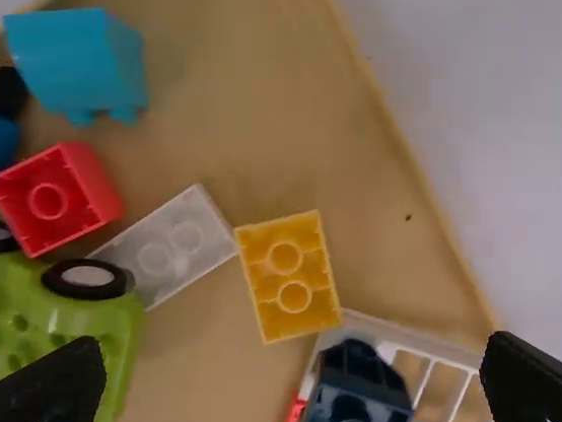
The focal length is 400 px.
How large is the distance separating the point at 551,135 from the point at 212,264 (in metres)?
0.15

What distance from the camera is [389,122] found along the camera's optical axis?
0.16 m

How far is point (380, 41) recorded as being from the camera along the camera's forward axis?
0.513ft

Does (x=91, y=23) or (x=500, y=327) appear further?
(x=500, y=327)

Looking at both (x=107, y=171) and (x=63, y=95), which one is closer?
(x=63, y=95)

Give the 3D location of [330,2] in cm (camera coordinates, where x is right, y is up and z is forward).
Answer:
(1.8, 7.7, 14.5)

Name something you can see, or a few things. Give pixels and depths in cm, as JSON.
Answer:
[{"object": "dark blue block", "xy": [353, 406], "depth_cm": 12.9}, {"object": "hollow red brick", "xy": [56, 199], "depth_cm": 15.0}, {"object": "small yellow plastic brick", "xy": [289, 276], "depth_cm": 14.8}, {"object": "turquoise block", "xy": [82, 62], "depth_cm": 12.7}, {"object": "translucent white brick", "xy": [169, 243], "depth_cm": 15.8}]

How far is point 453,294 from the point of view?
0.17 meters

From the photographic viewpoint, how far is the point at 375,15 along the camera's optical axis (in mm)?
155

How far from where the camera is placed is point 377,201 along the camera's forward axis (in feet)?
0.54

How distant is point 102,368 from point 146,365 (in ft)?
0.31

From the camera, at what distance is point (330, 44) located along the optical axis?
151mm

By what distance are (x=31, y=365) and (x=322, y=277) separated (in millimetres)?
96

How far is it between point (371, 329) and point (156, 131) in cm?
12.1

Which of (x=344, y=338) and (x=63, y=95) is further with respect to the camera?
(x=344, y=338)

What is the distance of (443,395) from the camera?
18.2cm

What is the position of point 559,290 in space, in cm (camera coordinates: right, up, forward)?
(12.8, -3.7, 17.7)

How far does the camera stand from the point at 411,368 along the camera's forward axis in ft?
0.58
